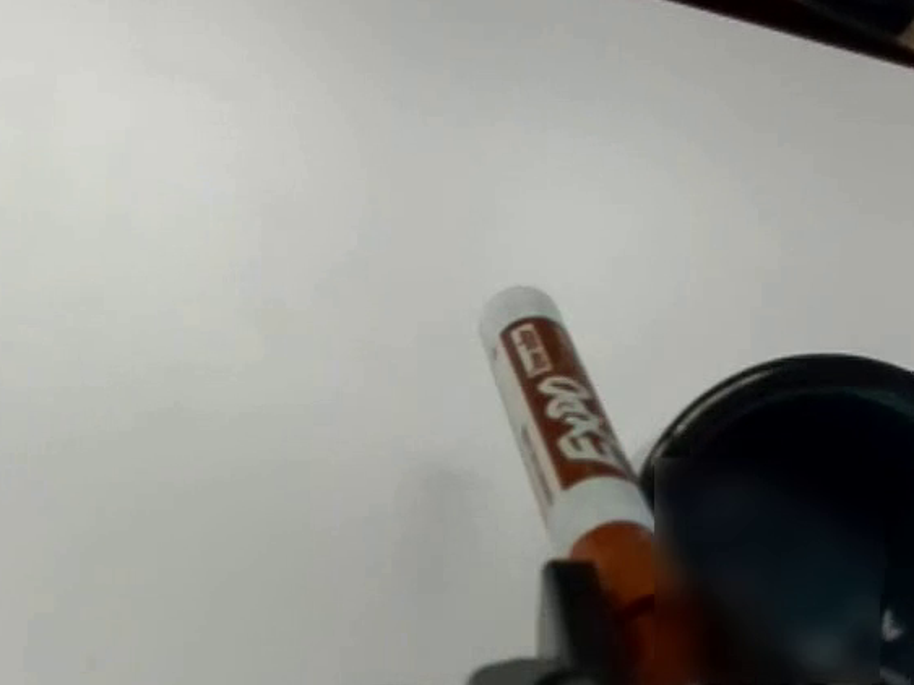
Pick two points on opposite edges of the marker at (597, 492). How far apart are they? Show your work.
Physical span ≈ 1.7 cm
Edge pixels: (542, 517), (637, 476)
Apparent span = sqrt((637 - 542)^2 + (517 - 476)^2) = 103 px
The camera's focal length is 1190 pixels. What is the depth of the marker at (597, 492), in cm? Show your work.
Distance = focal length * physical span / apparent span = 1190 * 1.7 / 103 = 19.6 cm
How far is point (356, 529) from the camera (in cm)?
39.4
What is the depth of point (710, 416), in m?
0.30
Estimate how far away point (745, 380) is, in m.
0.30
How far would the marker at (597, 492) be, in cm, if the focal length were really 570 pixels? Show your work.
Distance = focal length * physical span / apparent span = 570 * 1.7 / 103 = 9.4 cm
